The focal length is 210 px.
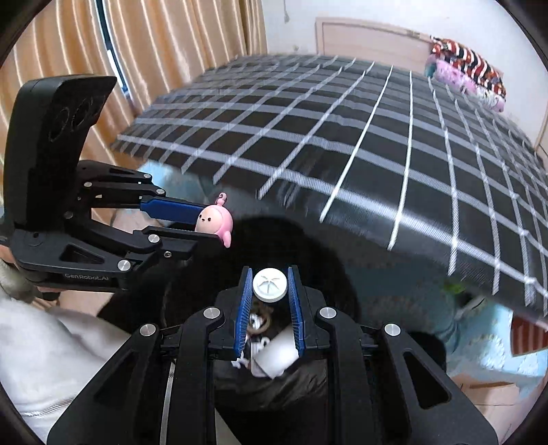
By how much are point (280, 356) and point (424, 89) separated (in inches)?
21.36

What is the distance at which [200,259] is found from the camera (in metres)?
0.276

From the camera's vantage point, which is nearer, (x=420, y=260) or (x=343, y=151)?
(x=420, y=260)

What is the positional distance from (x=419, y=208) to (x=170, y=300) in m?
0.286

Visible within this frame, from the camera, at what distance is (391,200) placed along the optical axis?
0.129 metres

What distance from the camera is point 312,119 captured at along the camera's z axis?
0.202 metres

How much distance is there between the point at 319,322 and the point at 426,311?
37.3 centimetres

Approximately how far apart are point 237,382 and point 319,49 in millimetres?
2353

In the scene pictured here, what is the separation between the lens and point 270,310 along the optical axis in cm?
35.4

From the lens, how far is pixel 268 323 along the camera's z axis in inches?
13.43

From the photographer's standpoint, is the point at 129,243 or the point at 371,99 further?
the point at 371,99

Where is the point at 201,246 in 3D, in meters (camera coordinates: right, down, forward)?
(-0.049, 0.015, 0.138)

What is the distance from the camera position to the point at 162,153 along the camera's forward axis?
0.712 ft

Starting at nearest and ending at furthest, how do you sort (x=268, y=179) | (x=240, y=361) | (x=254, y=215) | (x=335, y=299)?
(x=268, y=179) < (x=335, y=299) < (x=254, y=215) < (x=240, y=361)

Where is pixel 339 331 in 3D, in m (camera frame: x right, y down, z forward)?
(0.024, 0.038, 0.065)

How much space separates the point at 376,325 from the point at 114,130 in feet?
5.053

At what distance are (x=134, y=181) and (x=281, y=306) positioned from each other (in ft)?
1.000

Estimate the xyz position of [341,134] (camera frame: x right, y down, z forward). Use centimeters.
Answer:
(6.4, -8.5, 18.0)

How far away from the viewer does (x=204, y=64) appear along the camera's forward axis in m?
1.217

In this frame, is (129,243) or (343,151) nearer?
(129,243)

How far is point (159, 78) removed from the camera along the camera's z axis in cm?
99.9

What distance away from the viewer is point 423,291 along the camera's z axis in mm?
313

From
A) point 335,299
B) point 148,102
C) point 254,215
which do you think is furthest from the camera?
point 148,102
